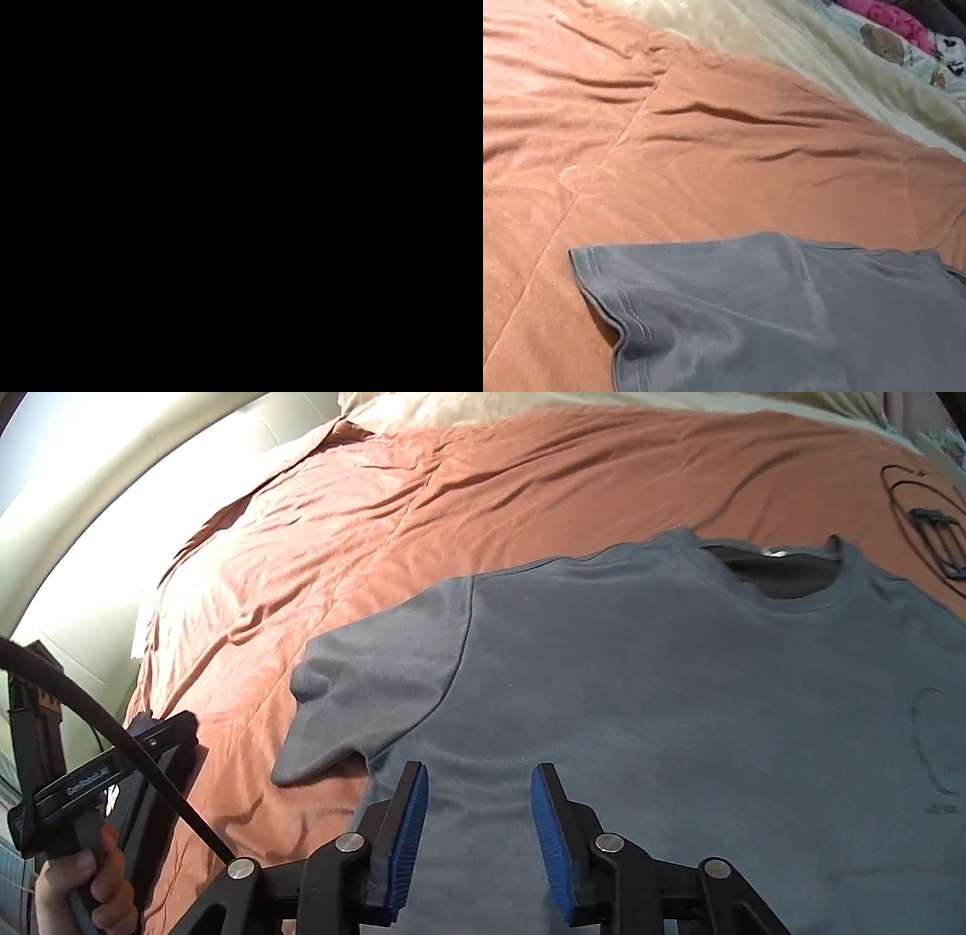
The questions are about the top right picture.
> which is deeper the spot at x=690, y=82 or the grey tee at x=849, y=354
the spot at x=690, y=82
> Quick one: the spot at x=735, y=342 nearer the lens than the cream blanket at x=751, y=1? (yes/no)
yes
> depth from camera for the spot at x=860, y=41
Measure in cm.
141.9 cm
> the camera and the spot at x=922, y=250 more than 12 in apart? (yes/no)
yes
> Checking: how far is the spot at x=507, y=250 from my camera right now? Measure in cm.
25.6 cm
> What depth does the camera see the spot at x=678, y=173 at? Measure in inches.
16.3 in
